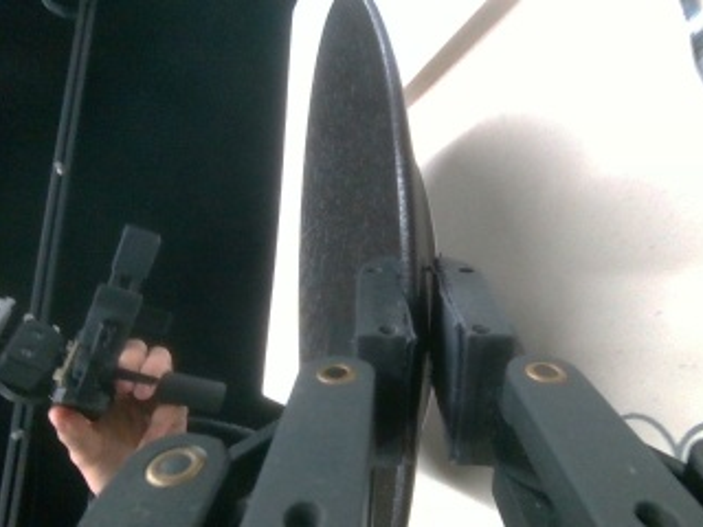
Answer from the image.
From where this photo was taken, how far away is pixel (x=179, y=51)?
114.6 cm.
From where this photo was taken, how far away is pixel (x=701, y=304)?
11.8 cm.
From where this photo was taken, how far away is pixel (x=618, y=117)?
14.5 cm.
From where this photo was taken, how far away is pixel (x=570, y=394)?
6.3 cm.
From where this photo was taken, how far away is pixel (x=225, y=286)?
104.0 cm.
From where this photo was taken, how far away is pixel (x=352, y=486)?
4.9 cm.
